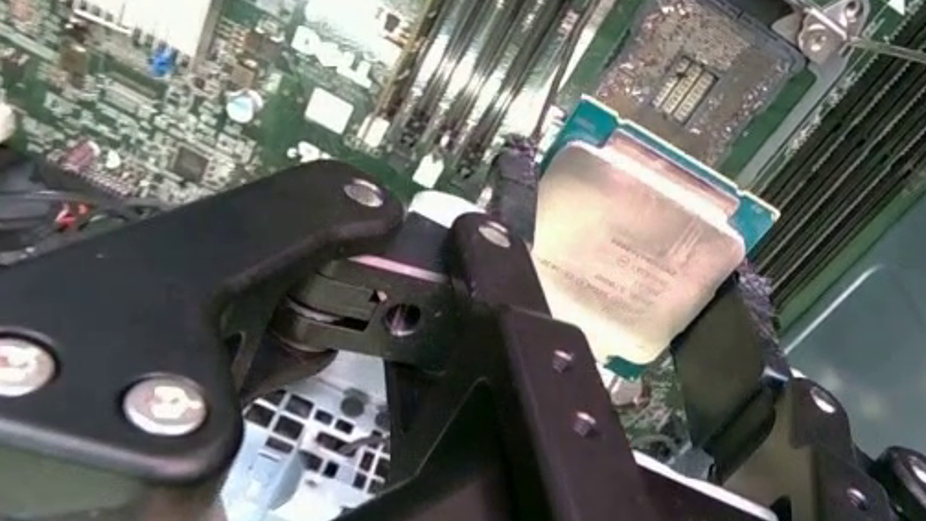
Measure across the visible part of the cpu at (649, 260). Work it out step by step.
Real span ≈ 4.3 cm
Opposite edges: (538, 186), (710, 301)
Apparent span = √((710 - 538)² + (301 - 186)²) = 207 px
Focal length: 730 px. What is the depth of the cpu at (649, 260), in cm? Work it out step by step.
Depth = focal length × real span / apparent span = 730 × 4.3 / 207 = 15.2 cm
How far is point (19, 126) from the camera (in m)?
0.25
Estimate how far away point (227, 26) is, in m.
0.23
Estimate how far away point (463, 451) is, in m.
0.08
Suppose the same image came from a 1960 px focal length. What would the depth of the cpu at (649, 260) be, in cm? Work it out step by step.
Depth = focal length × real span / apparent span = 1960 × 4.3 / 207 = 40.7 cm
